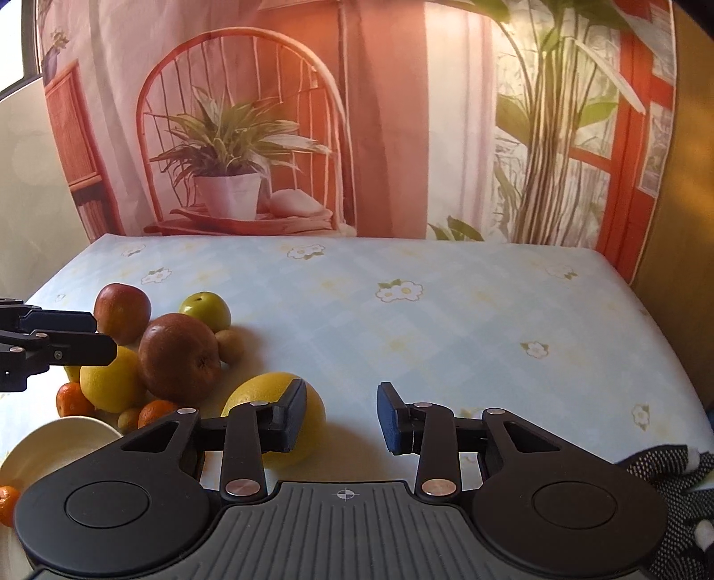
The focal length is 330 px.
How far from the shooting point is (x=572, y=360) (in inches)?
9.01

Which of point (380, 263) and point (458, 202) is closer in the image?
point (380, 263)

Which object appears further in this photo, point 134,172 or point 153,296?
point 134,172

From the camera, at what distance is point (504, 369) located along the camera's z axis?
233mm

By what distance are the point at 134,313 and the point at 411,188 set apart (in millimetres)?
396

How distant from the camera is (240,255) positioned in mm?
407

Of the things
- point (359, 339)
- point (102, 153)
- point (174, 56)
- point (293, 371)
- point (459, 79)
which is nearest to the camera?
point (293, 371)

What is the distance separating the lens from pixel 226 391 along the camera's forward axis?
241 mm

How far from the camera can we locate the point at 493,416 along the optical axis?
0.084m

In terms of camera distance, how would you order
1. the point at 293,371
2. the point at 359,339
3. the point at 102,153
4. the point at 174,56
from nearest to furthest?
the point at 293,371 → the point at 359,339 → the point at 174,56 → the point at 102,153

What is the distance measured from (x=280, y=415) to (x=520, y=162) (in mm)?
453

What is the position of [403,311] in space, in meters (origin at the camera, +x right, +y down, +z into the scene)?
(0.054, -0.001, 0.297)

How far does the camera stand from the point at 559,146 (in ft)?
1.131

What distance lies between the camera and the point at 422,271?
0.346 m

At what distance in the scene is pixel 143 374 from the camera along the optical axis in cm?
20.9

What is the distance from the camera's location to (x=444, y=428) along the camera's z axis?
0.080 m

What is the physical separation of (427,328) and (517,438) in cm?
20.4

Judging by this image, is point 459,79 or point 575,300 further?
point 459,79

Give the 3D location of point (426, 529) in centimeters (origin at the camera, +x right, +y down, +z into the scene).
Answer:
(1.4, 3.6, 4.5)

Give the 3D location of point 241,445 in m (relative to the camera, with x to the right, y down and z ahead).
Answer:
(-0.025, 0.033, 0.075)

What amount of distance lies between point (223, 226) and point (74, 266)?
302 mm

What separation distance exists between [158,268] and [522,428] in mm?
457

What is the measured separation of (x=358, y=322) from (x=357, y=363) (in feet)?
0.155
